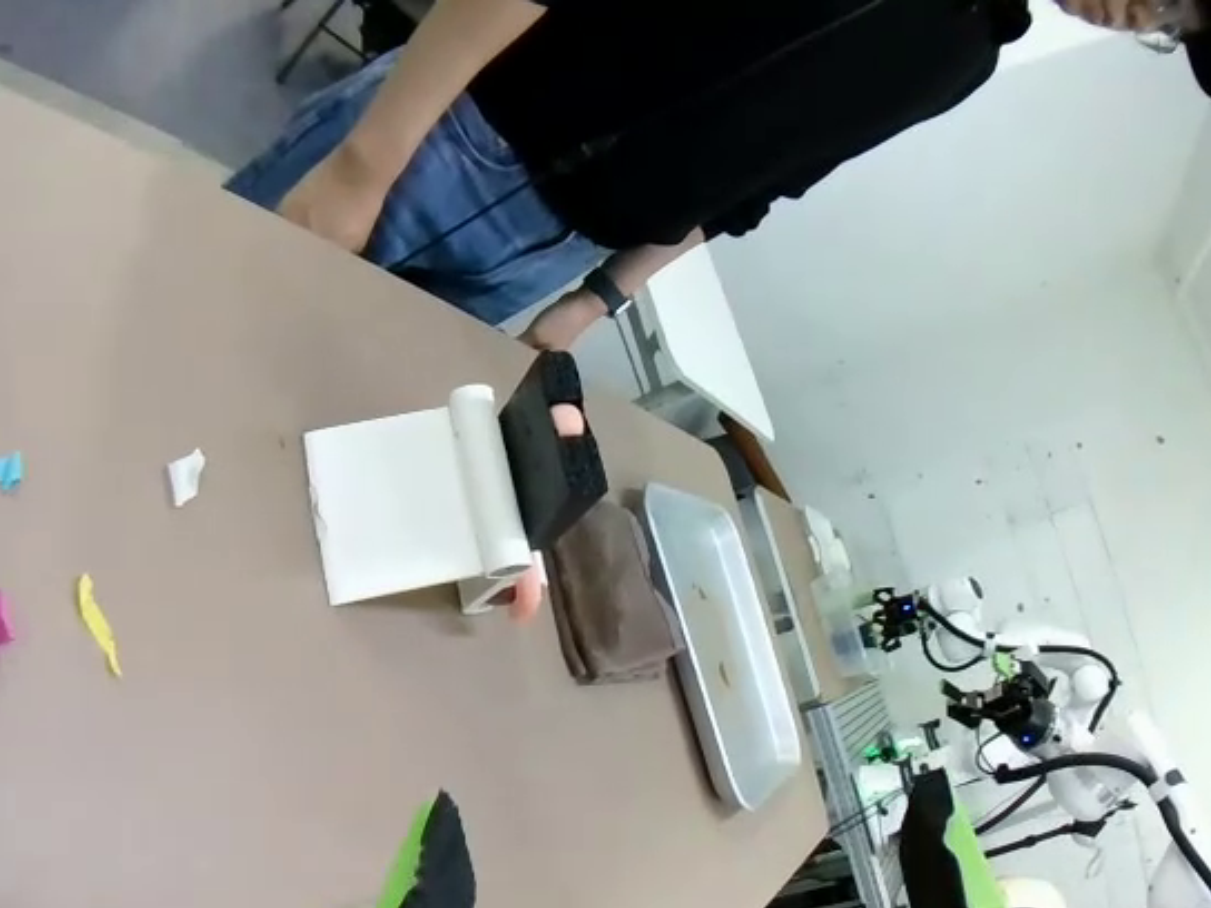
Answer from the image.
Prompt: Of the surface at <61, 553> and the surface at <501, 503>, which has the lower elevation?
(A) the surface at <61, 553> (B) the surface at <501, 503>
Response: (A)

